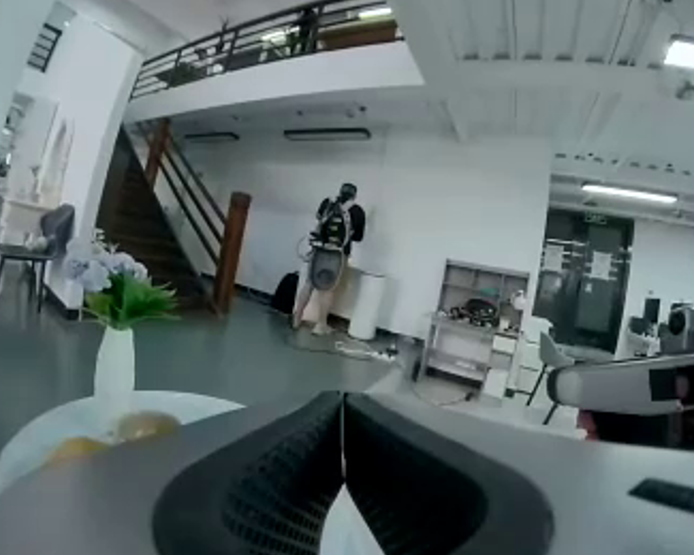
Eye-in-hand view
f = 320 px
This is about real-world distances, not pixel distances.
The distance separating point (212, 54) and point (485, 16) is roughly 3.59 meters.
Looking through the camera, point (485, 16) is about 1.63 meters away.
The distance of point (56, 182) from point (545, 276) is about 6.35 meters.
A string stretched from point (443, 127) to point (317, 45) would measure 1.68 meters.
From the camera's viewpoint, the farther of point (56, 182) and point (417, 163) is point (417, 163).
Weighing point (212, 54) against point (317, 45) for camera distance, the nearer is point (317, 45).
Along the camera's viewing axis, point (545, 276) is 4.82 meters out.
